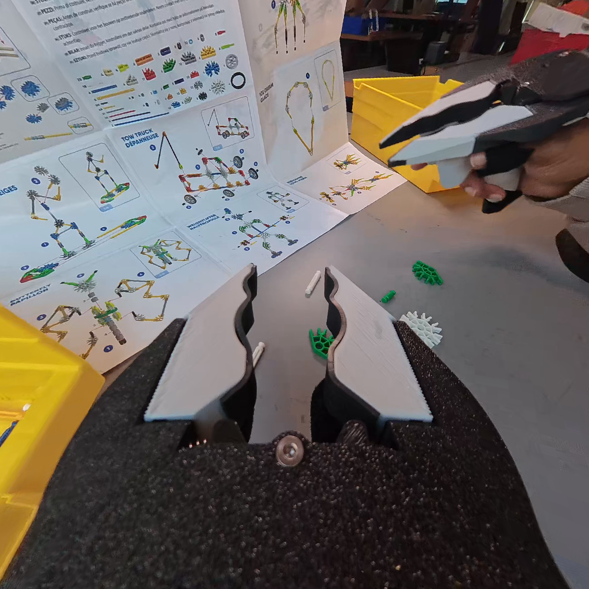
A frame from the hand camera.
Query: Camera-to-grey table at (478, 366) range? [cm]
Result: 21
Query: how far is pixel (30, 368) from the grey table at (478, 366) in real life
[cm]
Result: 32
Query: Is pixel (96, 238) at a shallower depth than pixel (11, 83)?
Result: No.
Query: How far do you reckon pixel (167, 322) is from pixel (11, 83)? [cm]
Result: 24
Query: how much further is pixel (257, 297) than pixel (170, 330) from the cam
[cm]
Result: 17
Query: Which is further off, pixel (60, 273) or pixel (30, 368)?
Result: pixel (60, 273)
